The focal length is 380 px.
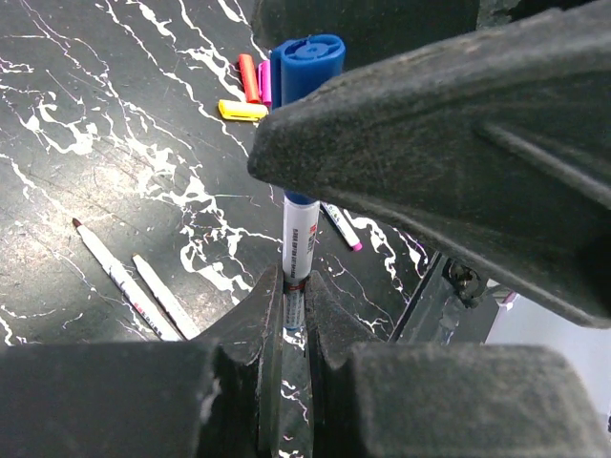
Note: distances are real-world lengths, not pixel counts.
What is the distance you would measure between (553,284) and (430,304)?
0.37 meters

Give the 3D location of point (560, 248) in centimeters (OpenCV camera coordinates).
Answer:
(5.5, 0.4, 7.8)

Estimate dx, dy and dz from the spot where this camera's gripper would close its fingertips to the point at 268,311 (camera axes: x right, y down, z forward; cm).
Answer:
(-0.6, 0.3, -4.9)

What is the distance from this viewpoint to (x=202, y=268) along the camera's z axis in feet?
0.94

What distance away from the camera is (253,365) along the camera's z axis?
6.5 cm

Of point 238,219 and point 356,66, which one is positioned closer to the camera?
point 356,66

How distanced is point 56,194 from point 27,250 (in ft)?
0.13

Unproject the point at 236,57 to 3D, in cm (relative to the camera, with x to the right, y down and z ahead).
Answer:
(-5.6, -15.5, 33.2)

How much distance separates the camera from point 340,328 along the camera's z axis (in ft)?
0.29

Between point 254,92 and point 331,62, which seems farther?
point 254,92

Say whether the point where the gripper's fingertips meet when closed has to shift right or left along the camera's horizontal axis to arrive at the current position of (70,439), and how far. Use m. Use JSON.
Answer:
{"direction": "left", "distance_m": 0.016}

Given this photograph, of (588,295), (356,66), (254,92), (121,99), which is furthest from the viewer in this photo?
(254,92)

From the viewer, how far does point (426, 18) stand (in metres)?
0.09

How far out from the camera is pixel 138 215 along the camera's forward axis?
0.878ft

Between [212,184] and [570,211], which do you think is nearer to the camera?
[570,211]

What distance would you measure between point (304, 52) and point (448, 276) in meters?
0.43

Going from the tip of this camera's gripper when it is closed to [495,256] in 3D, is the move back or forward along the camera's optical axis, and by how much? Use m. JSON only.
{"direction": "back", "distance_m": 0.075}

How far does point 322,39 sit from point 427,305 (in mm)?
398

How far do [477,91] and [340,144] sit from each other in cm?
2.0

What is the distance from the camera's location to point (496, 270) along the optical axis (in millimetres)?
75

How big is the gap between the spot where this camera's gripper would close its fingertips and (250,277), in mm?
165

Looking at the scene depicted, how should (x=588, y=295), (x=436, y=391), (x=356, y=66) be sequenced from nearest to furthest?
(x=436, y=391), (x=588, y=295), (x=356, y=66)

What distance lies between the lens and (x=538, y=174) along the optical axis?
0.205 feet

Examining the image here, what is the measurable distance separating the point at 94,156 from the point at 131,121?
0.04 m

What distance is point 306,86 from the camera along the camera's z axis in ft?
0.23

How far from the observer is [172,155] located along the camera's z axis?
0.29m

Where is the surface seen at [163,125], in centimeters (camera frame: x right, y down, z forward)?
(-10.4, -8.1, 28.7)
